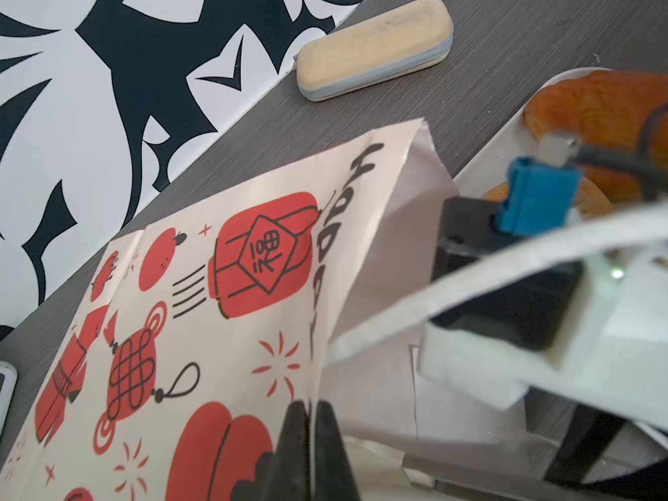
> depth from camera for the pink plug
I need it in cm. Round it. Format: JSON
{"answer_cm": null}
> To pick up the pale beige oblong block, how wide is it across in cm? Round it. Format: JSON
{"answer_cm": 7}
